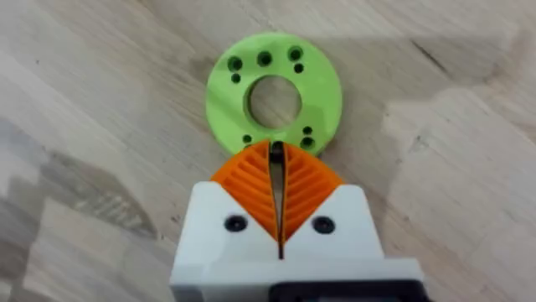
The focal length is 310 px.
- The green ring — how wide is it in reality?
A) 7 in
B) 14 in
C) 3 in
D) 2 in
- C
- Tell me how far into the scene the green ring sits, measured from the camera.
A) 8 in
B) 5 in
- A
